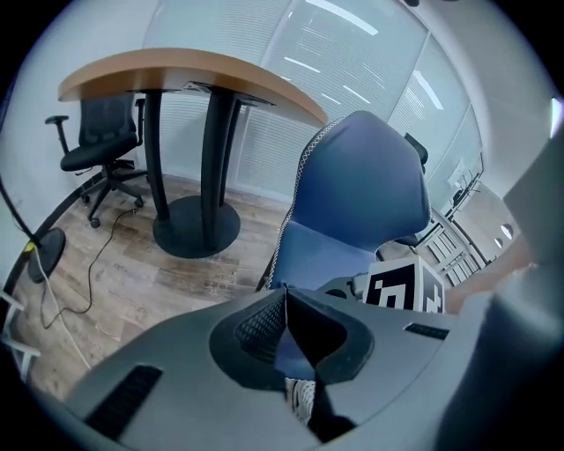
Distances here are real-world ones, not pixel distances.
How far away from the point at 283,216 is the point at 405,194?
90.7 cm

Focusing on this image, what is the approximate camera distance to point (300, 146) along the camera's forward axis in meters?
0.99

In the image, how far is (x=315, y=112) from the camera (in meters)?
0.22

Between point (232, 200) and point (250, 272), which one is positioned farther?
point (232, 200)

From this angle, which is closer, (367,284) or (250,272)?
(367,284)

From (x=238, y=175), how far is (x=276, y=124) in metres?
0.54

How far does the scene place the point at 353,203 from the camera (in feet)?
1.12

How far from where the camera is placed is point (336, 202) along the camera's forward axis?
345 mm

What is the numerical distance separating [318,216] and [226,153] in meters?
0.68

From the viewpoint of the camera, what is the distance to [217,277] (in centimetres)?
59.4

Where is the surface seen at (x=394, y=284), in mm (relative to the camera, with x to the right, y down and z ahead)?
(96, 51, 90)

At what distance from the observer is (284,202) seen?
1302 mm

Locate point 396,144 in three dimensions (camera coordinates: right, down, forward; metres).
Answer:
(0.316, -0.227, 0.272)

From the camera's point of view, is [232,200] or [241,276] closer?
[241,276]

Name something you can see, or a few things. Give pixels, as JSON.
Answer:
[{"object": "black office chair", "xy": [96, 142]}]

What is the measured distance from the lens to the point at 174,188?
0.91 m

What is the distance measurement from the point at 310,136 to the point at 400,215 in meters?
0.91

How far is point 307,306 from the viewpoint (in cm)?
7.9
